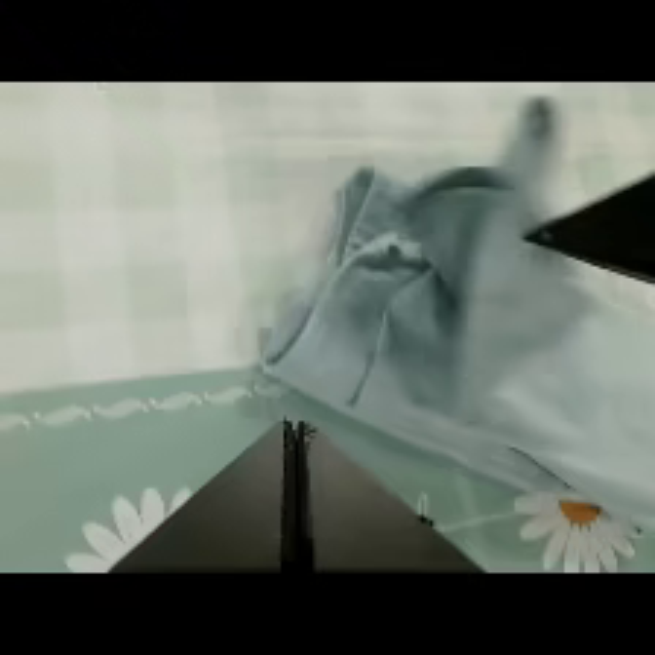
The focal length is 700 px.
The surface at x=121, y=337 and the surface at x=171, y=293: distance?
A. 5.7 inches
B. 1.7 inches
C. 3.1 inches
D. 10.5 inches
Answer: B. 1.7 inches
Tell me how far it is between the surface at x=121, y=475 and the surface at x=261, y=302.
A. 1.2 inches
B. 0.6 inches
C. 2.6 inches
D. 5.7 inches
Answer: D. 5.7 inches
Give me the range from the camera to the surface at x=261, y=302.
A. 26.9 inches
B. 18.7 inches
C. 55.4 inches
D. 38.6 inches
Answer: B. 18.7 inches
